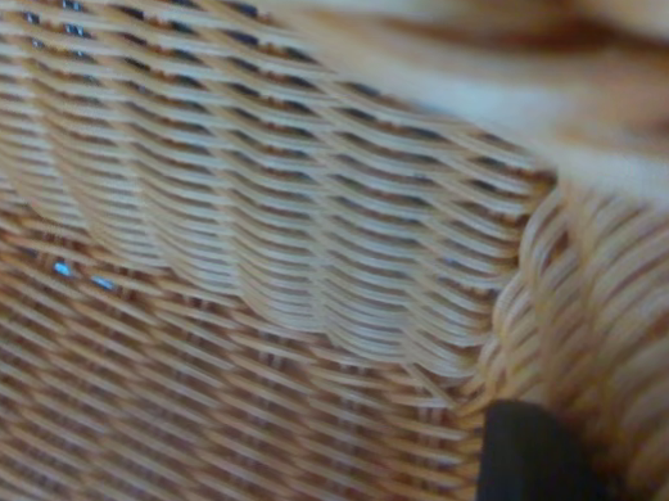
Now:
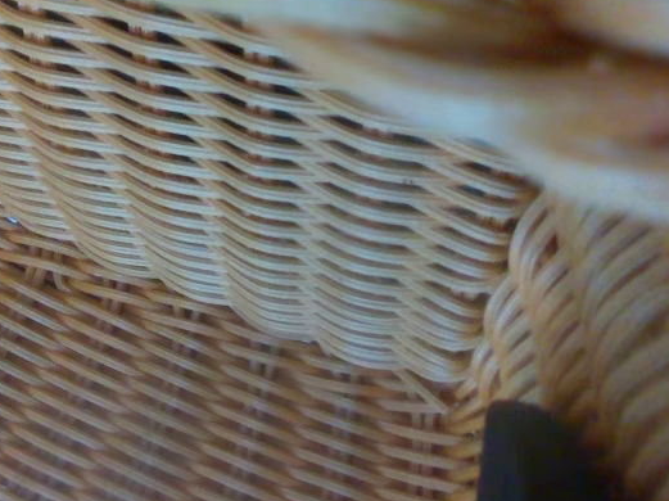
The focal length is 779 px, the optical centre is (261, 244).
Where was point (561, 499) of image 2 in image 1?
on the gripper
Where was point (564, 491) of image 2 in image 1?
on the gripper
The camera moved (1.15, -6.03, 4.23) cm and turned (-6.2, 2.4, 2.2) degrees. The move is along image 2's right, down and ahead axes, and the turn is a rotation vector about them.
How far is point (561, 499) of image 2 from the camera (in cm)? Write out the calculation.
In image 1: it moves with the camera, so can't triangulate
Estimated depth ≈ 9.3 cm
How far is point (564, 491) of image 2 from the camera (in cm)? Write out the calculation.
In image 1: it moves with the camera, so can't triangulate
Estimated depth ≈ 9.4 cm
